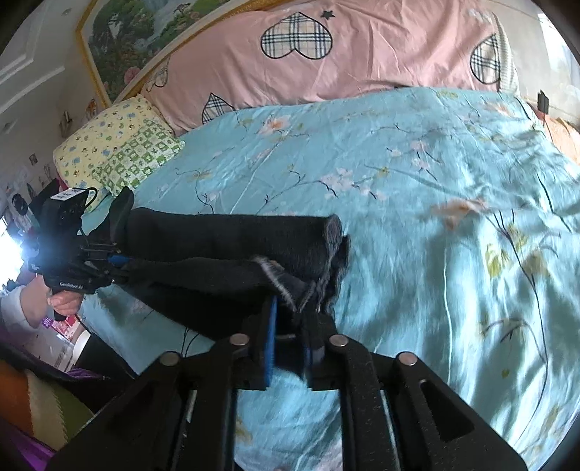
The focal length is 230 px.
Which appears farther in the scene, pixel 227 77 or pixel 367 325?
pixel 227 77

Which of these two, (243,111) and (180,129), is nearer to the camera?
(243,111)

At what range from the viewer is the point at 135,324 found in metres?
0.191

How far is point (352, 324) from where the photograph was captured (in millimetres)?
125

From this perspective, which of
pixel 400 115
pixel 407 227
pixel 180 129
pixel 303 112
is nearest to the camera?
pixel 407 227

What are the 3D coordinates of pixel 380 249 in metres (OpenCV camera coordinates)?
(0.067, 0.010, 0.158)

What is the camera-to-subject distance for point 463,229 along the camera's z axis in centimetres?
12.9

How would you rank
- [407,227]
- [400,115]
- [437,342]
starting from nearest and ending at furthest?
[437,342]
[407,227]
[400,115]

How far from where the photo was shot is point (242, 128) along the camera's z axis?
2.027 ft

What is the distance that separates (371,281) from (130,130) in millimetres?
1021

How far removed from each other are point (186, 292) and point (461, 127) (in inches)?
16.85

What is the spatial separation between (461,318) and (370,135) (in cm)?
30.7

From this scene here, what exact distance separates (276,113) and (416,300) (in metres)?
0.625

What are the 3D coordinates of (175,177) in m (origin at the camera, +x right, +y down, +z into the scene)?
(-0.316, -0.161, 0.556)

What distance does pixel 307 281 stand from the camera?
0.438 ft

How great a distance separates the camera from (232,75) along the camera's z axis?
22.74 inches

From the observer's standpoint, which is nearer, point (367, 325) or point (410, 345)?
point (410, 345)

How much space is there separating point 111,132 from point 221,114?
497mm

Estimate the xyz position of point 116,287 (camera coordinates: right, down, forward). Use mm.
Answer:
(-291, 88, 291)

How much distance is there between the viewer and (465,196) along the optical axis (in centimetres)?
16.9

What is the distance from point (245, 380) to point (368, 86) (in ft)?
2.147

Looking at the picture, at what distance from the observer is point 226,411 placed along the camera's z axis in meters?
0.045

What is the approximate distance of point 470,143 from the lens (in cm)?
21.1
